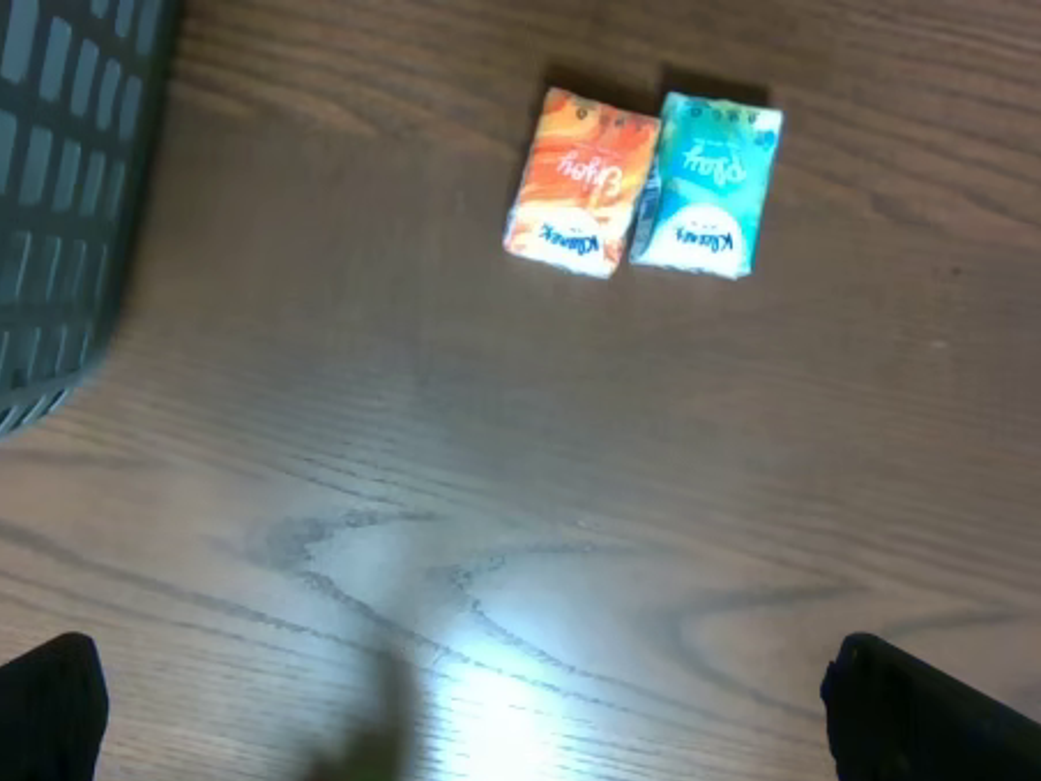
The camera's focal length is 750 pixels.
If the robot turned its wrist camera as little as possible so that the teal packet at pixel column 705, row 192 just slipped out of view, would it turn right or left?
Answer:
Left.
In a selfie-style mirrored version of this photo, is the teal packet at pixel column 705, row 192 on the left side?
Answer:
Yes.
